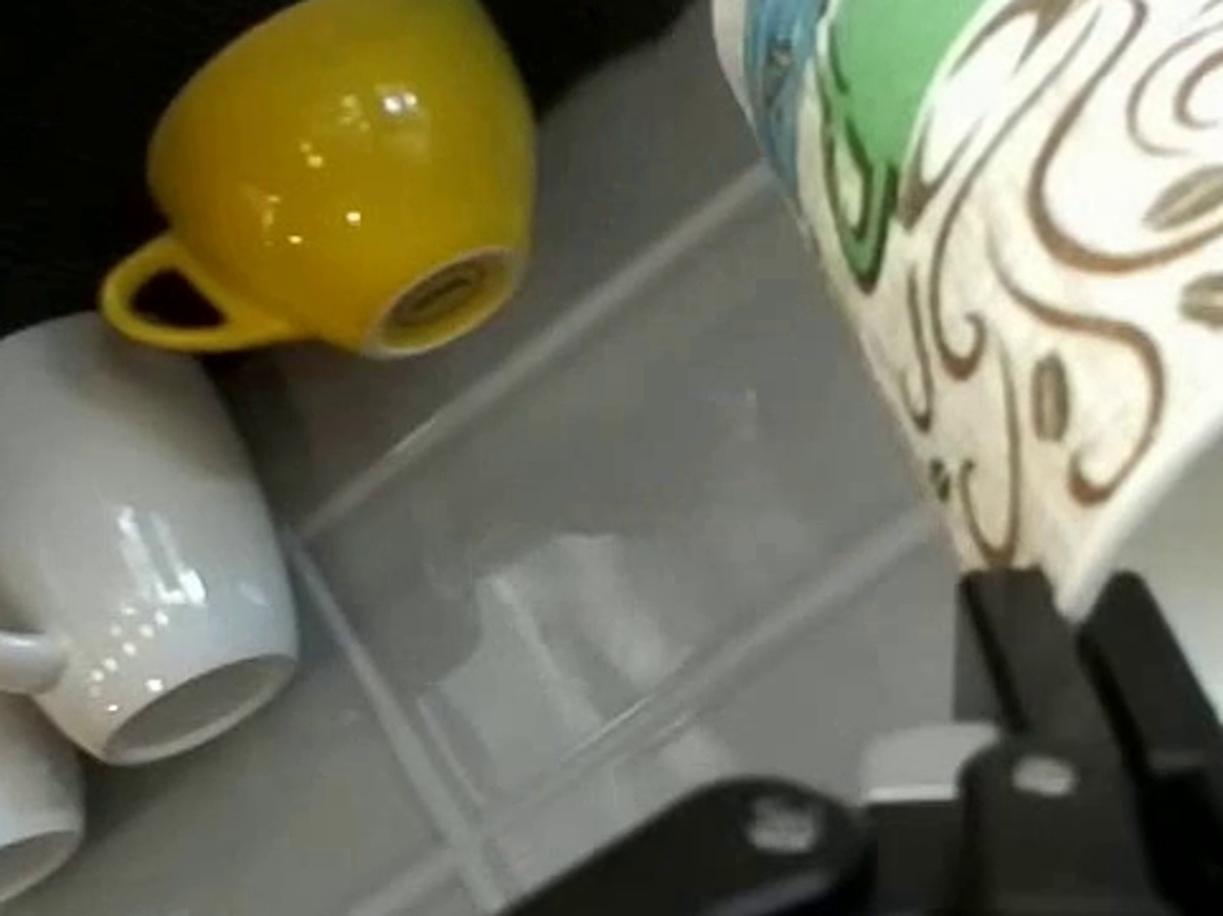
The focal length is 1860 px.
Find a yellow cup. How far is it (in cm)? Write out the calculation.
Pixel: (348, 128)
Endpoints: (147, 162), (530, 168)
Size in the image = sqrt((530 - 147)^2 + (168 - 162)^2) = 383 px
True size: about 9.1 cm
Distance = focal length * true size / size in the image = 1860 * 9.1 / 383 = 44.2 cm
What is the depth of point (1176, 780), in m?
0.130
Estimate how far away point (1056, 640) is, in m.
0.152
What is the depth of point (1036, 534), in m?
0.164
